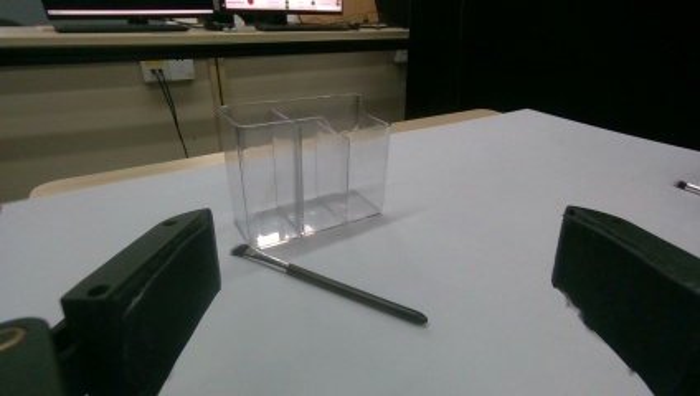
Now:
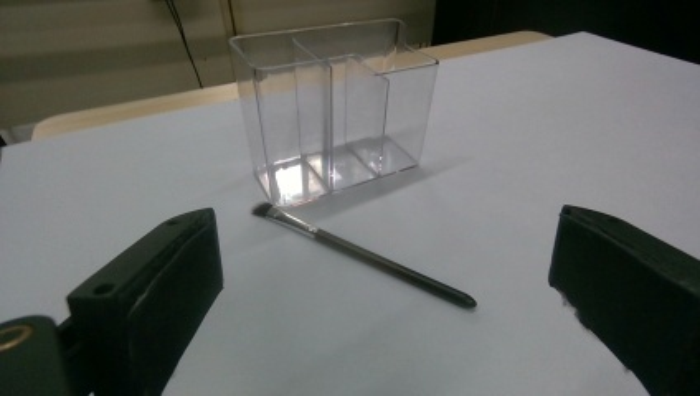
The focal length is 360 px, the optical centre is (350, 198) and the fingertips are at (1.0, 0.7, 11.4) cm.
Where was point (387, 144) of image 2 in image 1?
[352, 196]
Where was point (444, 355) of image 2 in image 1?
[399, 364]
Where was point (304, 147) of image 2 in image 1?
[280, 198]
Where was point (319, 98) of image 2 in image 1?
[292, 157]
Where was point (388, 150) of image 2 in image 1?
[354, 201]
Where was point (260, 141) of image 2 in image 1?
[240, 192]
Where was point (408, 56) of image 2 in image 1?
[366, 121]
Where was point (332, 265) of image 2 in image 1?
[301, 293]
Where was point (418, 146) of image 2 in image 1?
[380, 197]
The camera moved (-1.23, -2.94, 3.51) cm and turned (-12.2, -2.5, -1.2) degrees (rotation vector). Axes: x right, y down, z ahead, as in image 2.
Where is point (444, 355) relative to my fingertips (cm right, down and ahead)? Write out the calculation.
Match in image 1: (399, 364)
Lens distortion: small
With the camera's turn undone = (399, 364) rotated by (12.2, 2.5, 1.2) degrees = (409, 280)
Shift in y = 280 − 355 = -75 px
Pixels from centre = 280 − 198 = 82 px
Depth = (focal length × move down − pixels from centre × move ahead) ÷ shift = (360 × (-2.94) − 82 × 3.51) ÷ (-75) = (-1058.4 − 287.82) ÷ (-75) = -1346.22 ÷ (-75) = 17.9 cm
Right of the camera = (x − centre x) × depth ÷ focal length = (444 − 350) × 17.9 ÷ 360 = 4.7 cm
Down from the camera = (y − centre y) × depth ÷ focal length = (355 − 198) × 17.9 ÷ 360 = 7.8 cm
From the fingertips = (right, down, depth) − fingertips = (4.7, 7.8, 17.9) − (1.0, 0.7, 11.4) = (3.7, 7.1, 6.5) cm
If I closed now, would that point be between the fingertips? no
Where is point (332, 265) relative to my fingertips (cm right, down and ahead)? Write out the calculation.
Match in image 1: (301, 293)
Lens distortion: small
With the camera's turn undone = (301, 293) rotated by (12.2, 2.5, 1.2) degrees = (317, 213)
Shift in y = 213 − 265 = -52 px
Pixels from centre = 213 − 198 = 15 px
Depth = (focal length × move down − pixels from centre × move ahead) ÷ shift = (360 × (-2.94) − 15 × 3.51) ÷ (-52) = (-1058.4 − 52.65) ÷ (-52) = -1111.05 ÷ (-52) = 21.4 cm
Right of the camera = (x − centre x) × depth ÷ focal length = (332 − 350) × 21.4 ÷ 360 = -1.1 cm
Down from the camera = (y − centre y) × depth ÷ focal length = (265 − 198) × 21.4 ÷ 360 = 4.0 cm
From the fingertips = (right, down, depth) − fingertips = (-1.1, 4.0, 21.4) − (1.0, 0.7, 11.4) = (-2.1, 3.3, 10.0) cm
If I closed now, would that point be between the fingertips? no
